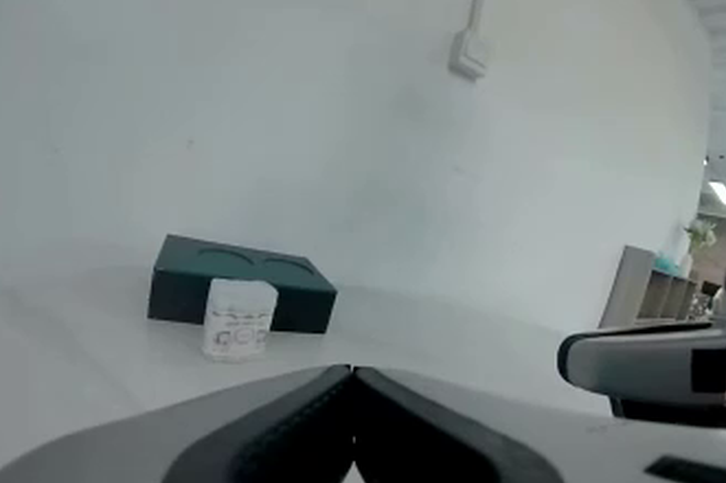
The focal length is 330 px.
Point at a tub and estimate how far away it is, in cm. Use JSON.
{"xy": [237, 319], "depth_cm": 32.0}
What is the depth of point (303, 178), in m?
0.634
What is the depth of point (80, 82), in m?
0.460
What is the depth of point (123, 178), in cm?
51.6
